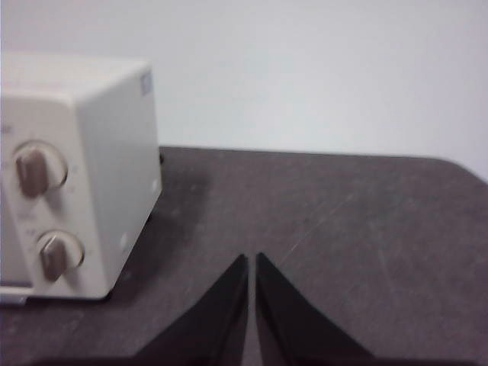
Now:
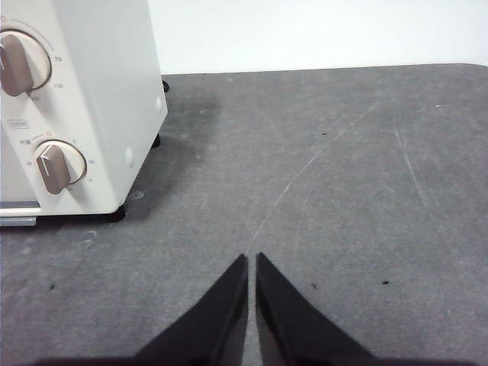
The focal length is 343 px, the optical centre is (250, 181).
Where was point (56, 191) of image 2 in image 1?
[54, 279]
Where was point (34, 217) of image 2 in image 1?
[25, 297]
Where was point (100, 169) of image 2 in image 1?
[96, 259]
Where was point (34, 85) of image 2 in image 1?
[48, 187]
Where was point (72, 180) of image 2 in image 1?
[68, 267]
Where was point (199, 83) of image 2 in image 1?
[192, 157]
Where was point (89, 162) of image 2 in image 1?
[87, 252]
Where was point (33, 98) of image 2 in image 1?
[45, 196]
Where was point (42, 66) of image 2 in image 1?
[59, 172]
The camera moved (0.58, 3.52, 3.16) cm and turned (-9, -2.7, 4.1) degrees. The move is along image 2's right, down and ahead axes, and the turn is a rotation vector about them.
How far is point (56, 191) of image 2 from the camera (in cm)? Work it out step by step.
Same point in image 1: (54, 279)
Lens distortion: small
Without the rotation = (54, 279) rotated by (9, 2.7, -4.1) degrees = (86, 233)
Parallax in y = 233 − 191 = 42 px
Pixels from centre = 233 − 181 = 52 px
Depth = (focal length × move down − pixels from centre × move ahead) ÷ parallax = (343 × 3.52 − 52 × 3.16) ÷ 42 = (1207.36 − 164.32) ÷ 42 = 1043.04 ÷ 42 = 24.8 cm
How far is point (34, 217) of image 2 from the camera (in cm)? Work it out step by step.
Same point in image 1: (25, 297)
Lens distortion: small
Without the rotation = (25, 297) rotated by (9, 2.7, -4.1) degrees = (62, 251)
Parallax in y = 251 − 217 = 34 px
Pixels from centre = 251 − 181 = 70 px
Depth = (focal length × move down − pixels from centre × move ahead) ÷ parallax = (343 × 3.52 − 70 × 3.16) ÷ 34 = (1207.36 − 221.2) ÷ 34 = 986.16 ÷ 34 = 29.0 cm
